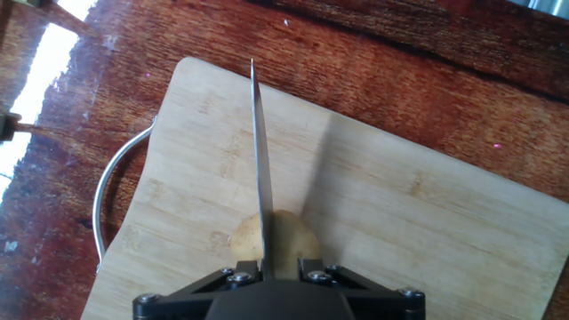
The distance between the lens and point (80, 288) is 33.0 centimetres.
The picture puts point (180, 181) at a depth of 30.9 centimetres.
The camera is separated from point (15, 289) by 32.8 centimetres.
